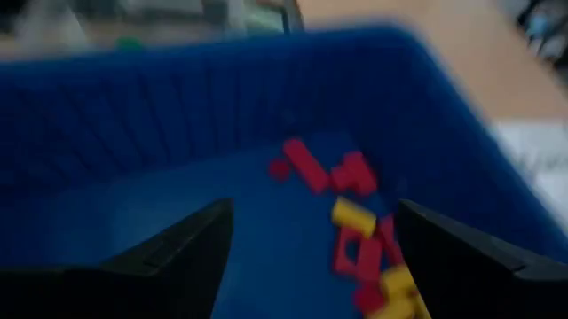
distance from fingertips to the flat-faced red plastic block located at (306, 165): 13.3 in.
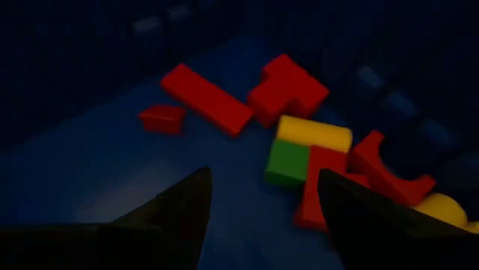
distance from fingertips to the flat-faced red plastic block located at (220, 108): 4.9 in.
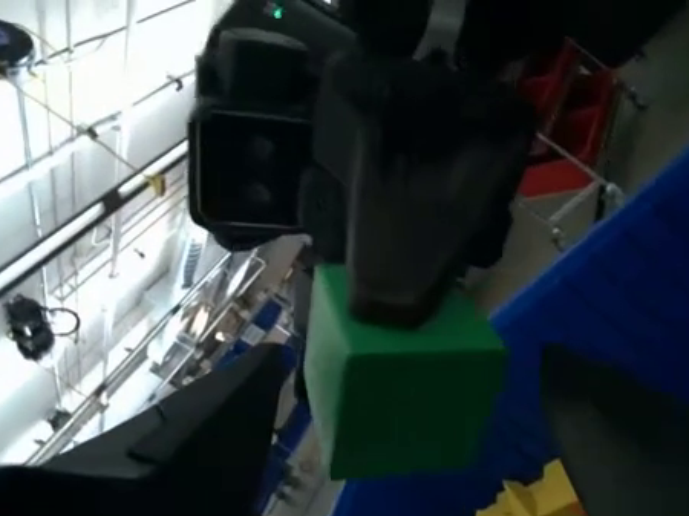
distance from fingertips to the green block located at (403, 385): 0.6 in.
